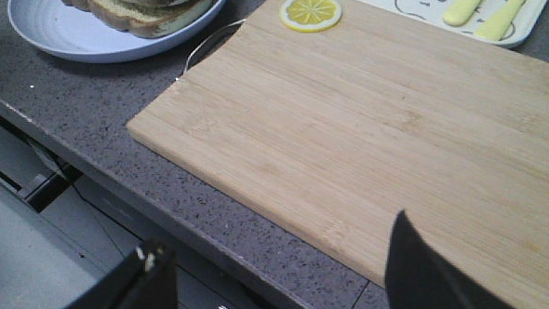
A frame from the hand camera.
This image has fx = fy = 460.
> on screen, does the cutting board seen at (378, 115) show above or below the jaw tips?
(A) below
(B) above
B
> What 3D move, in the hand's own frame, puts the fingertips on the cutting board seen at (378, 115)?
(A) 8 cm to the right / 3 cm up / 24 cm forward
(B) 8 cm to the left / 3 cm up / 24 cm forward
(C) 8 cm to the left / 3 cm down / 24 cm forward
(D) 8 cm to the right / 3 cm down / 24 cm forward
D
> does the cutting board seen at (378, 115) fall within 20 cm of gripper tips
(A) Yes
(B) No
B
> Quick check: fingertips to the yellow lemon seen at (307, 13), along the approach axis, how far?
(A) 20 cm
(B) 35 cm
B
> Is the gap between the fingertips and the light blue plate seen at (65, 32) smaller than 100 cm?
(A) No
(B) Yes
B
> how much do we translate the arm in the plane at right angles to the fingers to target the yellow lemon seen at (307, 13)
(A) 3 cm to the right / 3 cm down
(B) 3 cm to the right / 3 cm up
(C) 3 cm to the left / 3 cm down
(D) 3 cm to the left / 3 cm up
B
